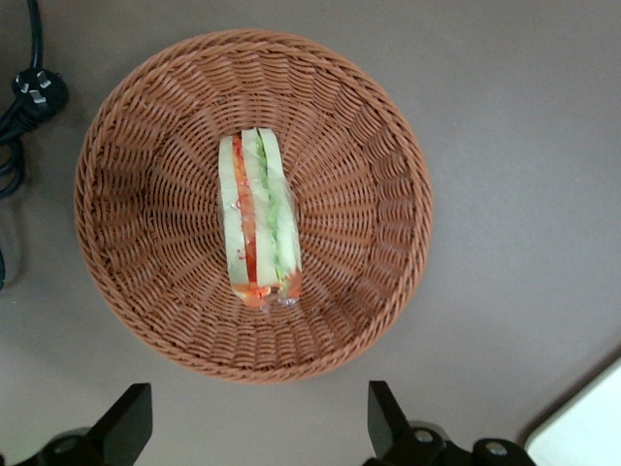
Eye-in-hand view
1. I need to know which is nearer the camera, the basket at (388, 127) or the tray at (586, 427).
The basket
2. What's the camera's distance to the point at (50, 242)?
369 mm
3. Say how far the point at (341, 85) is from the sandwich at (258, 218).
125 mm
